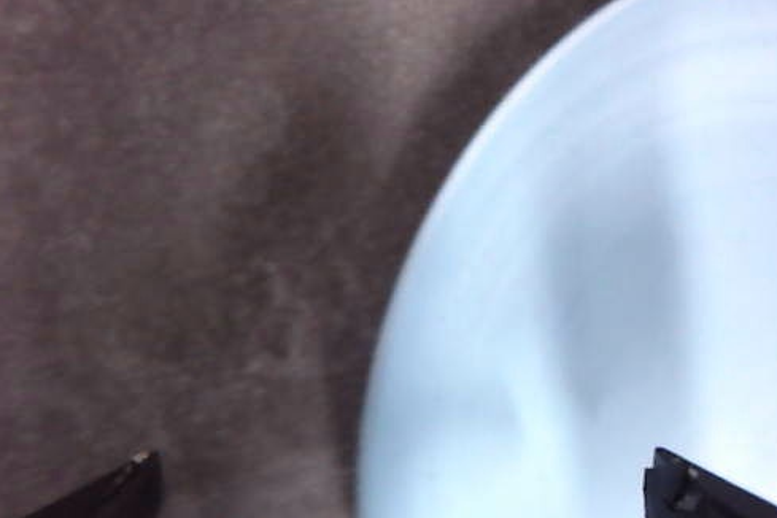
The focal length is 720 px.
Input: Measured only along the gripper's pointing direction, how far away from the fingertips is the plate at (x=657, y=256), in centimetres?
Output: 4.1
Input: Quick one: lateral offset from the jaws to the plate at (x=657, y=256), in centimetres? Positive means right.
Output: 5.6
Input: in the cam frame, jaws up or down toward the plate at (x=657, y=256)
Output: up
